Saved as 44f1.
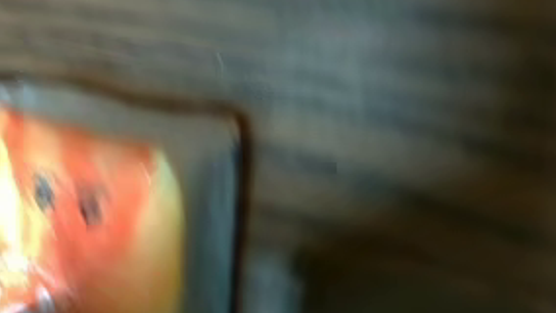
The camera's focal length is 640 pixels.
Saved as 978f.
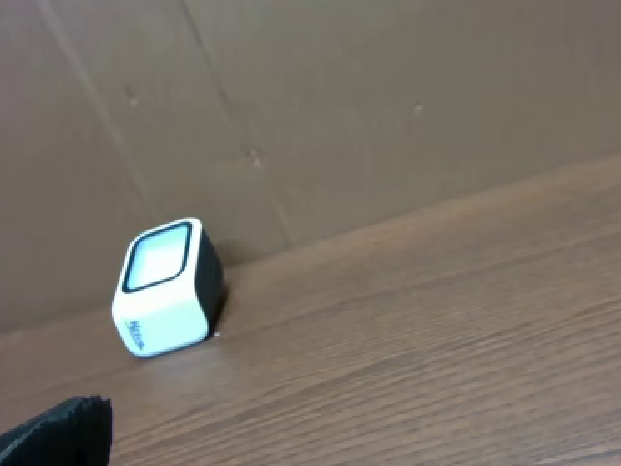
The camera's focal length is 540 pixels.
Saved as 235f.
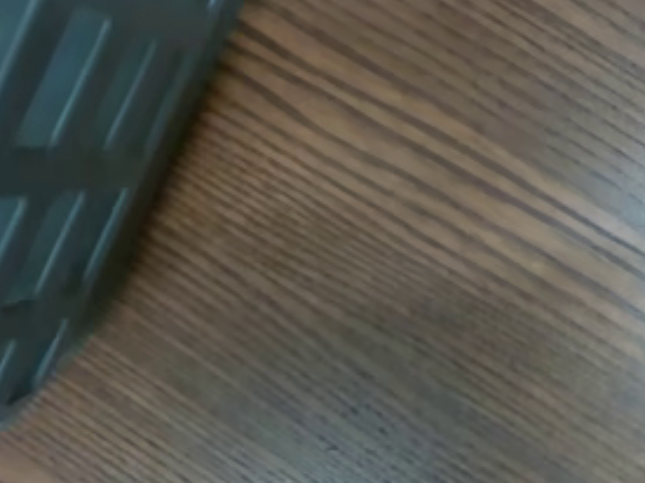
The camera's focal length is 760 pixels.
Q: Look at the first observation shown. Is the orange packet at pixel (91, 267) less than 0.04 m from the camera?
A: no
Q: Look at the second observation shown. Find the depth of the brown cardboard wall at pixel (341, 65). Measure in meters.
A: ~0.566 m
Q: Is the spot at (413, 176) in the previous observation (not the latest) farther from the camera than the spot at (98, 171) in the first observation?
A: yes
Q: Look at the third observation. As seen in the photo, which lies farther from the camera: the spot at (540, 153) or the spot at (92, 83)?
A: the spot at (540, 153)
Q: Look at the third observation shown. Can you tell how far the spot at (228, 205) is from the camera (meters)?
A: ~0.241 m
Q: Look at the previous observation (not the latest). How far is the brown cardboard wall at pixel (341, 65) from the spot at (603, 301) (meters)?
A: ~0.348 m
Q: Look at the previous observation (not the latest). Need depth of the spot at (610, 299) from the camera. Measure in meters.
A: ~0.363 m
